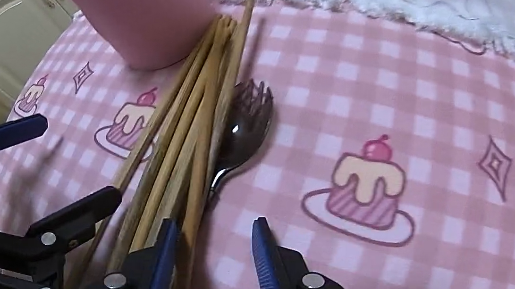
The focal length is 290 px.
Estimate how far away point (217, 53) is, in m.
0.176
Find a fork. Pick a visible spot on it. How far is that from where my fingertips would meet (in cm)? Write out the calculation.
Where the fingertips would meet: at (217, 233), depth ≈ 12.9 cm
Fork: at (254, 95), depth ≈ 15.9 cm
Forward = object depth - fingertip depth = 15.9 - 12.9 = 3.0 cm
Right of the fingertips ≈ 2.1 cm
Down from the fingertips ≈ -6.8 cm
Distance = √(forward² + right² + down²) = √(3.0² + 2.1² + (-6.8)²) = 7.7 cm
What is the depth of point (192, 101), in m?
0.171
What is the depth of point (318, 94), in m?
0.150
